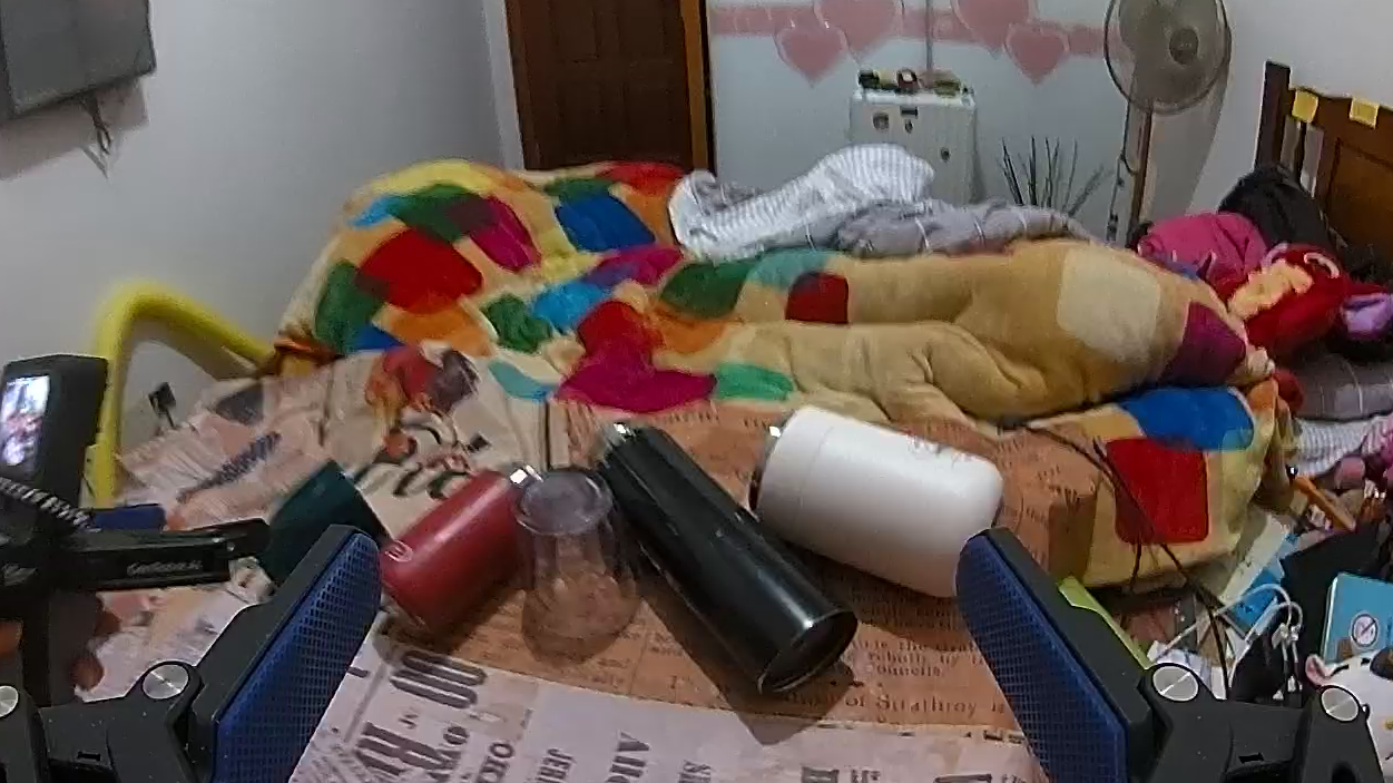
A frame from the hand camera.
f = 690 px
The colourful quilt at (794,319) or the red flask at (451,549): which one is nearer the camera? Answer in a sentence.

Between the colourful quilt at (794,319) and the red flask at (451,549), the one that comes first in depth is the red flask.

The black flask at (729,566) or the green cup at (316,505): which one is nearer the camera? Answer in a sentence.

Between the black flask at (729,566) and the green cup at (316,505), the one that comes first in depth is the black flask.

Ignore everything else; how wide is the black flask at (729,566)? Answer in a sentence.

The physical width of the black flask at (729,566) comes out to 5.9 centimeters.

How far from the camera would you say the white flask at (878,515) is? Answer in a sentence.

The z-distance from the camera to the white flask at (878,515) is 35.2 centimeters.

